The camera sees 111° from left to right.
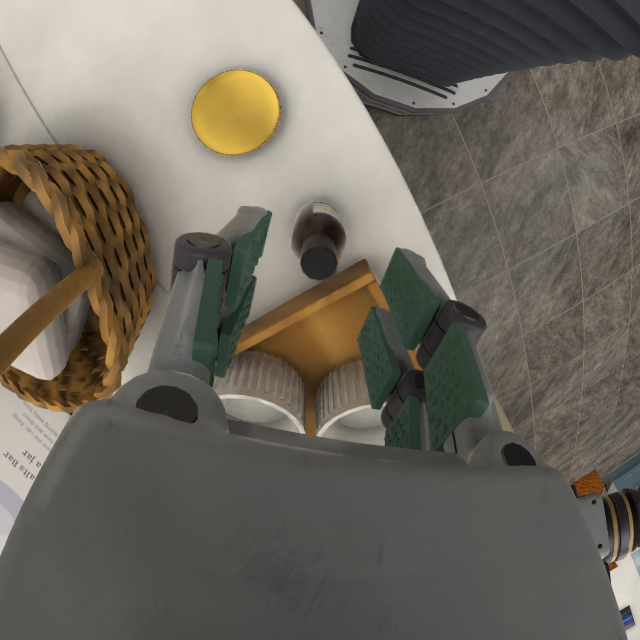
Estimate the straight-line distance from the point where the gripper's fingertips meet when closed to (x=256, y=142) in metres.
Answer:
0.128

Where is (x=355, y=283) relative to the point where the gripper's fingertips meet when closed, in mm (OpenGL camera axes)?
(25, 17, -99)

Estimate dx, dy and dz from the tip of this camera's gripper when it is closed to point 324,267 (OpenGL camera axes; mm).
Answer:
(3, 18, -34)

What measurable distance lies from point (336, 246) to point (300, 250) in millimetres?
20

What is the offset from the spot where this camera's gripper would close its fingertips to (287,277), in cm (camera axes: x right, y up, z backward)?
(-2.5, 2.5, -12.6)

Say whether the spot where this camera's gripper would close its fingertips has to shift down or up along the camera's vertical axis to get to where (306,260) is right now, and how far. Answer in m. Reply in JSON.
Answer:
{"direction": "up", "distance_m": 0.021}

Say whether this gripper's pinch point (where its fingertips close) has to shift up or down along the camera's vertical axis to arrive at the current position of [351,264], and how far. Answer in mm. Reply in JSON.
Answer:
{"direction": "up", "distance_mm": 35}

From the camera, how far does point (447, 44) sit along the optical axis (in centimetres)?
37.3

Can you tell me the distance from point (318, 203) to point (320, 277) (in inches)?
2.76

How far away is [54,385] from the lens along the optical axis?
8.69 inches

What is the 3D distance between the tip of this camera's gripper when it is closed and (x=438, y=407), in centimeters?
6.8

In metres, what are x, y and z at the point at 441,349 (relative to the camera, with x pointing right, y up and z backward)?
(0.035, -0.008, -0.090)

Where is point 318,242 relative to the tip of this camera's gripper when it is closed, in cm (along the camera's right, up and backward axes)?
(0.0, 3.1, -3.3)

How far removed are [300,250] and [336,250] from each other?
20 millimetres

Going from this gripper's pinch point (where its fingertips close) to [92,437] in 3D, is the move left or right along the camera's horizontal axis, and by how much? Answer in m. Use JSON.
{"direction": "left", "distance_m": 0.024}

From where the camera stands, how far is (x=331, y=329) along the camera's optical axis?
0.275 m

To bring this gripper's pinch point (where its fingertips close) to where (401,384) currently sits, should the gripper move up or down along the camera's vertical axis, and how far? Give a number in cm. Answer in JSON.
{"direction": "down", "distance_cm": 3.0}

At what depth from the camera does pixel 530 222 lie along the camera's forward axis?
110.7cm

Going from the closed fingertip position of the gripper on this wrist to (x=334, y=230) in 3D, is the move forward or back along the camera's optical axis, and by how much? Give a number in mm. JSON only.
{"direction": "forward", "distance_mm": 51}

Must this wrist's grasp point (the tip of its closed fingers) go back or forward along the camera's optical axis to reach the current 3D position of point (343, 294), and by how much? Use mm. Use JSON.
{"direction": "forward", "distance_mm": 104}
